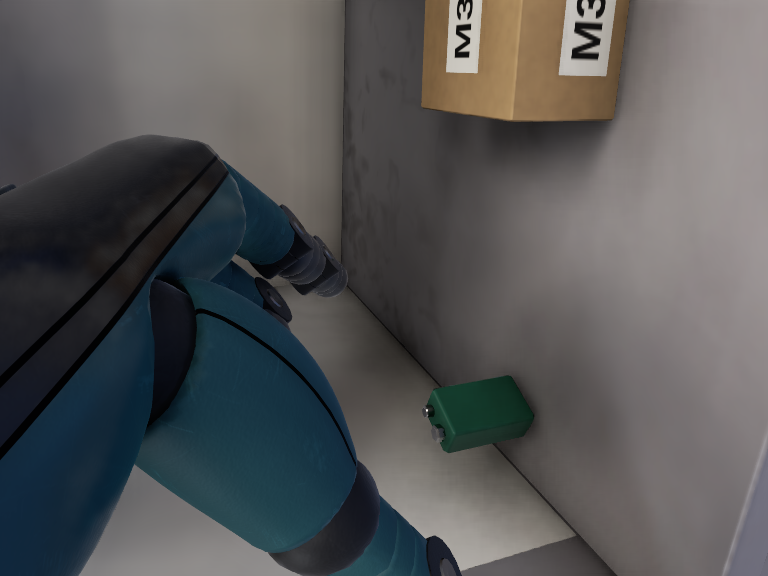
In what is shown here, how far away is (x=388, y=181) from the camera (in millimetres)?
425

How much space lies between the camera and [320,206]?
515 mm

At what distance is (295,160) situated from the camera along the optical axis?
493 millimetres

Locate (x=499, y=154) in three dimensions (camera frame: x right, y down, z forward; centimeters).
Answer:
(5.4, -6.3, 29.7)

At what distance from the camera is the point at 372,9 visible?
0.42m

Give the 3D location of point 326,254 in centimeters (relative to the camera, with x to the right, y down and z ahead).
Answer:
(-1.8, -1.1, 20.1)

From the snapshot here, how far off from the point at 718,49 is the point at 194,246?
165 millimetres

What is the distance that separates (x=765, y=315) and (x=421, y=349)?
24.2 cm

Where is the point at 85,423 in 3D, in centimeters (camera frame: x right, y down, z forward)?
(-3.1, 1.4, 6.5)

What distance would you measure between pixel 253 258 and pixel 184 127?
1.065ft

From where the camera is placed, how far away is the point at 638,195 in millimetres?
220

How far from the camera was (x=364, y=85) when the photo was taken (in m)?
0.45

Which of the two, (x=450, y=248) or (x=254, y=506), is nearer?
(x=254, y=506)

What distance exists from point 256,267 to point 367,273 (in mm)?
307

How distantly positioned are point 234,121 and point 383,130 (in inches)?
4.68

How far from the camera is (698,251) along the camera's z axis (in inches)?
7.83

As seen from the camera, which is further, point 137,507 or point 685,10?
point 137,507

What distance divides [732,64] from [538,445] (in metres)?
0.18

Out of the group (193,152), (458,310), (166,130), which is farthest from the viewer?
(166,130)

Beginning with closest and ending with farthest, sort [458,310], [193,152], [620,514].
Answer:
[193,152] → [620,514] → [458,310]

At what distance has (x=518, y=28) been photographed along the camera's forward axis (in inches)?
7.92

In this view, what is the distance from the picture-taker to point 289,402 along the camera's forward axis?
9.4cm

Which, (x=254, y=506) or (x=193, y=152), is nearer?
(x=254, y=506)
